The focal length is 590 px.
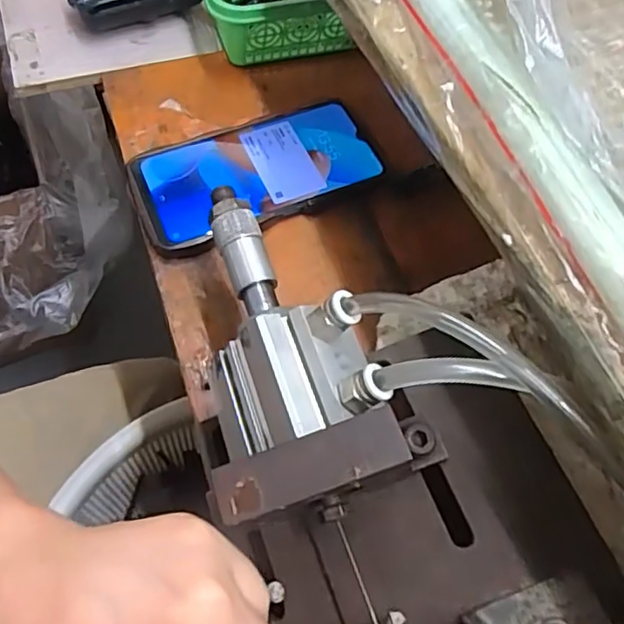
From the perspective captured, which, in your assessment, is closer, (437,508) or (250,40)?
(437,508)

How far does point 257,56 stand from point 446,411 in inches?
11.52

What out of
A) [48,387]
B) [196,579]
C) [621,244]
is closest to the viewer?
[196,579]

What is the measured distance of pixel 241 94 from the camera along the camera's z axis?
0.422m

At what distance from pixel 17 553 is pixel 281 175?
0.266m

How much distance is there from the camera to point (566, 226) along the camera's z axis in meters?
0.225

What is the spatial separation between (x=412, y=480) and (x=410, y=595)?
1.71 inches

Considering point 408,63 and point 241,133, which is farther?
point 241,133

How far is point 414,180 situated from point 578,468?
19.3 centimetres

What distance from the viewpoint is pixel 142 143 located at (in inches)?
15.45

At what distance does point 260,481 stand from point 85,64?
34.6cm

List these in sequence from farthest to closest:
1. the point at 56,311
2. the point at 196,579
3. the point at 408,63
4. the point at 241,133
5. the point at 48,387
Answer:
the point at 56,311 > the point at 48,387 > the point at 241,133 > the point at 408,63 > the point at 196,579

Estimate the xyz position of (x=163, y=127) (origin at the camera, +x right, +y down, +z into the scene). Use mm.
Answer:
(-107, -133, 398)

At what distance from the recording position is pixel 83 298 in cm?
65.5

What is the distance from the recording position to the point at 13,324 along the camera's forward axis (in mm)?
712

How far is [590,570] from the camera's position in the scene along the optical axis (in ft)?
0.888

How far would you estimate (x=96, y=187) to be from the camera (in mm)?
693

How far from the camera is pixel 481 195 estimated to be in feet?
0.798

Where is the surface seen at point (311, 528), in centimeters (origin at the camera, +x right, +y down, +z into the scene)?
(-0.3, 9.3, 28.3)

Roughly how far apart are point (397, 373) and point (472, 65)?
135 millimetres

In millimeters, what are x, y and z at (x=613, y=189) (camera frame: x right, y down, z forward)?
(106, -46, 223)

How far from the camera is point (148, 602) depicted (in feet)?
0.588

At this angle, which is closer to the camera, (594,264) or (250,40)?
(594,264)
